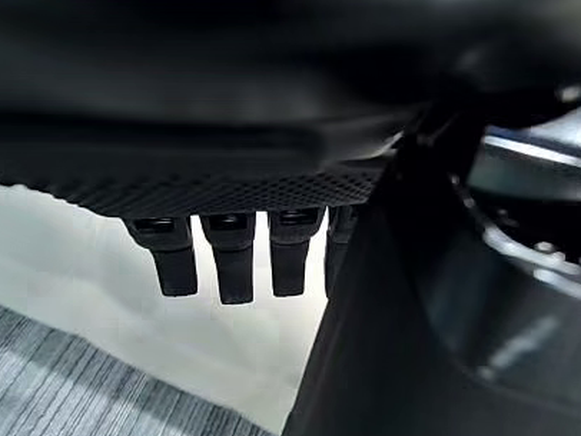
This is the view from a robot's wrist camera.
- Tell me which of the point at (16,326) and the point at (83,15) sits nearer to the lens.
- the point at (83,15)
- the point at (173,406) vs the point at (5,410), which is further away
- the point at (173,406)
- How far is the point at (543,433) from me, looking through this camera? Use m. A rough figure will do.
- ~0.05 m
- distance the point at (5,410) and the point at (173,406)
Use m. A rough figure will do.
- ~0.21 m
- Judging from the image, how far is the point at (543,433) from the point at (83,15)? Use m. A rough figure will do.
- ~0.07 m
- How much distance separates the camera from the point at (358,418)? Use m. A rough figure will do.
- ~0.07 m
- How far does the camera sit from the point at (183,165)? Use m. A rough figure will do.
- ~0.07 m
